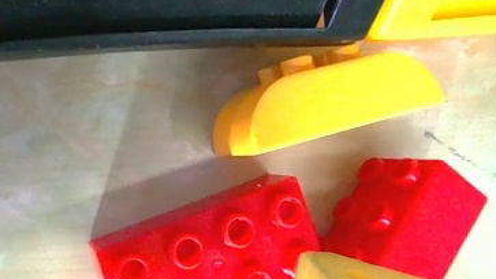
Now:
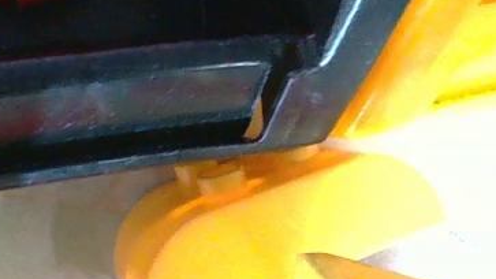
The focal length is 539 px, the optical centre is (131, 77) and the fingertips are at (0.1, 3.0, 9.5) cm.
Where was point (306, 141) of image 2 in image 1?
[355, 34]
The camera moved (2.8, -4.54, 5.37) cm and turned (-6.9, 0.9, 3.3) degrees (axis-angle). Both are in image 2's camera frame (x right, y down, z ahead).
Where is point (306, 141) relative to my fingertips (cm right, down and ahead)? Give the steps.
Match in image 1: (355, 34)
Lens distortion: small
Corrected for the turn = (355, 34) rotated by (6.9, -0.9, -3.3) degrees = (344, -45)
Shift in y = -45 - 141 = -186 px
Pixels from centre = -45 - 77 = -122 px
Depth = (focal length * move down - pixels from centre * move ahead) / shift = (539 * (-4.54) - (-122) * 5.37) / (-186) = (-2447.06 - (-655.14)) / (-186) = -1791.92 / (-186) = 9.6 cm
Right of the camera = (x - centre x) * depth / focal length = (306 - 131) * 9.6 / 539 = 3.1 cm
Down from the camera = (y - centre y) * depth / focal length = (141 - 77) * 9.6 / 539 = 1.1 cm
Offset = (right, down, depth) - fingertips = (3.1, 1.1, 9.6) - (0.1, 3.0, 9.5) = (3.0, -1.9, 0.1) cm
Between the fingers? maybe
